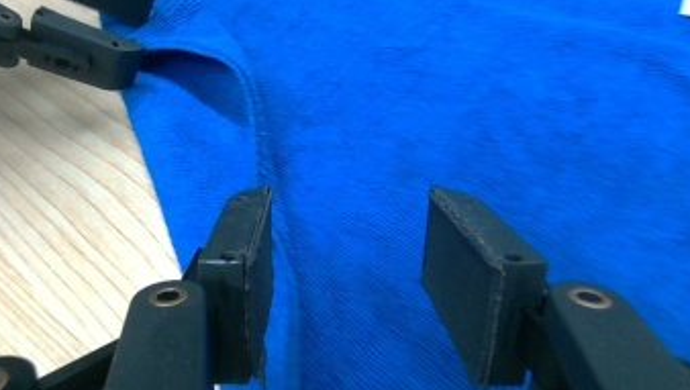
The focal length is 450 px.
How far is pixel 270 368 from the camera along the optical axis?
0.13 metres

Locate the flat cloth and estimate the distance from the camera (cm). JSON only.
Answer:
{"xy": [493, 80], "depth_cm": 18.9}

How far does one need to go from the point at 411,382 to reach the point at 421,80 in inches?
4.81

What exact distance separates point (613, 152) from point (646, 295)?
2.12 inches

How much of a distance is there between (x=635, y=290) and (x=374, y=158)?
0.304ft

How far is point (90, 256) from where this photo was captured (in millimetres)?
159

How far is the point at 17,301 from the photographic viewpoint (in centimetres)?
15.1

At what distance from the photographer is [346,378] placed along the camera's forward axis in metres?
0.13

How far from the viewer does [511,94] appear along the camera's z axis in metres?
0.18

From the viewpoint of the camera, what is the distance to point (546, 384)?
6.8 centimetres

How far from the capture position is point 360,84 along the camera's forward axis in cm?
19.3

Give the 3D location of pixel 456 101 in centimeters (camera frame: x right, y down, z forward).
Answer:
(4.5, -3.8, 18.5)

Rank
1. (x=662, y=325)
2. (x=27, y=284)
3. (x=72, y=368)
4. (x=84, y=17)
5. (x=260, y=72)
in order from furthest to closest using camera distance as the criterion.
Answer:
(x=84, y=17), (x=260, y=72), (x=27, y=284), (x=662, y=325), (x=72, y=368)

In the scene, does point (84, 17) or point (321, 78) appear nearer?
point (321, 78)

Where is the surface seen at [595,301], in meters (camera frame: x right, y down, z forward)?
(0.037, 0.016, 0.069)

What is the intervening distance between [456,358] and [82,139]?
17.7 centimetres

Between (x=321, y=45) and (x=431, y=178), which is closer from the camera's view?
(x=431, y=178)

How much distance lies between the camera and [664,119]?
17.2 centimetres
